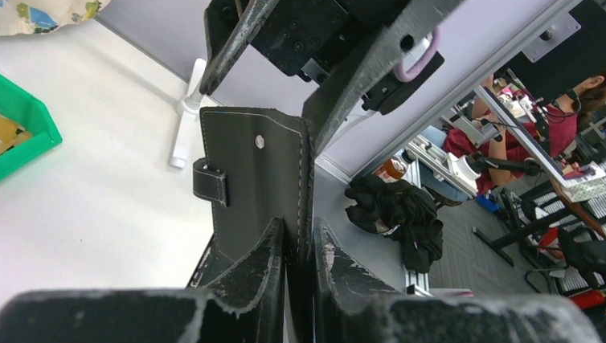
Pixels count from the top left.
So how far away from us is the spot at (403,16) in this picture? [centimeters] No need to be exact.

It's roughly 17 centimeters from the lens.

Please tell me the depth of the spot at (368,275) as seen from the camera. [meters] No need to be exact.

Somewhere near 0.08 meters.

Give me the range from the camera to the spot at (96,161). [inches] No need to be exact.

24 inches from the camera.

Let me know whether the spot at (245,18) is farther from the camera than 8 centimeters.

Yes

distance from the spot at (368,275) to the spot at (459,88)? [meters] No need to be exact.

It's about 0.83 meters.

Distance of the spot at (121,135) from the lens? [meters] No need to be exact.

Somewhere near 0.66 meters.

